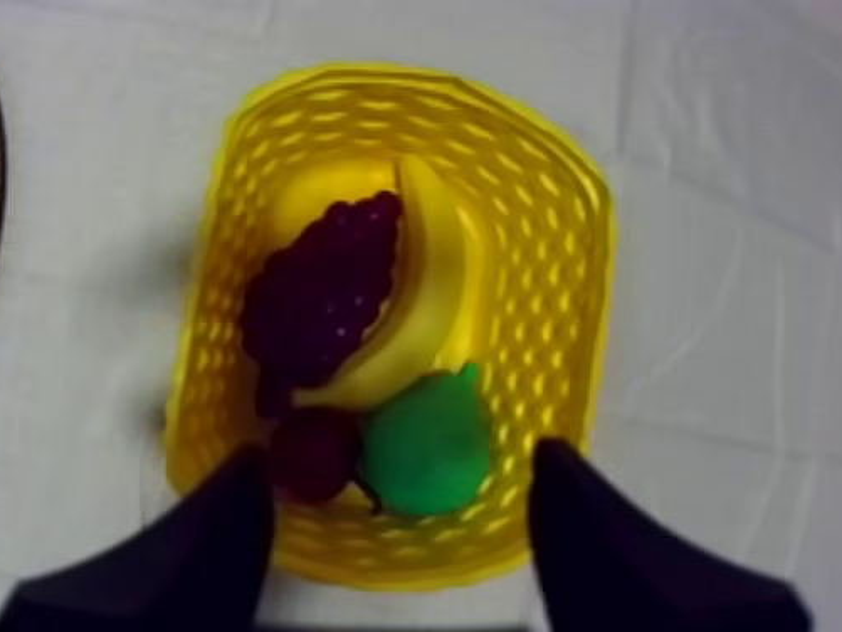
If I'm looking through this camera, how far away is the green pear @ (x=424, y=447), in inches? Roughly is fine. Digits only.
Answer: 12
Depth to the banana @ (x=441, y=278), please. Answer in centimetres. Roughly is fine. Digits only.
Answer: 34
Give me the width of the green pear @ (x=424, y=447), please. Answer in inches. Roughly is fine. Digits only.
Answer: 3
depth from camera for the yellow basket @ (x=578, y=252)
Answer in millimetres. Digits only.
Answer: 308
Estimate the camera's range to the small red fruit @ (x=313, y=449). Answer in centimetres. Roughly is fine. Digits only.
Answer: 30
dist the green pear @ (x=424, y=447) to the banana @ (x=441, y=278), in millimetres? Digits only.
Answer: 93
